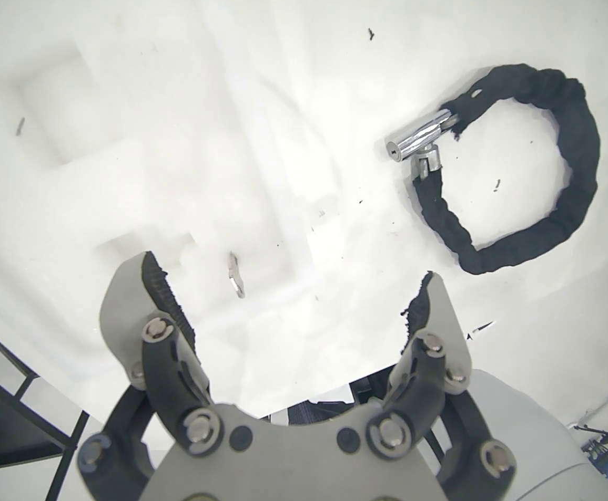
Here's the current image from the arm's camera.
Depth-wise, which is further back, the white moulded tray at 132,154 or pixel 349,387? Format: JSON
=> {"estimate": "pixel 349,387"}
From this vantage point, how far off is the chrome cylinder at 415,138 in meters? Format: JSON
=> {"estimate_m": 0.189}
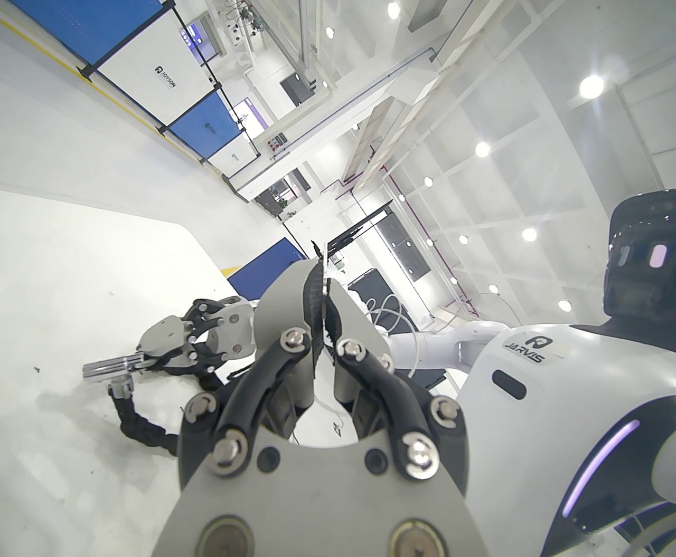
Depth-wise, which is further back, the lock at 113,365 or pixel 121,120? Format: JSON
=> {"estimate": "pixel 121,120"}
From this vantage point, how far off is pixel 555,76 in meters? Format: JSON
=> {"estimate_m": 2.296}
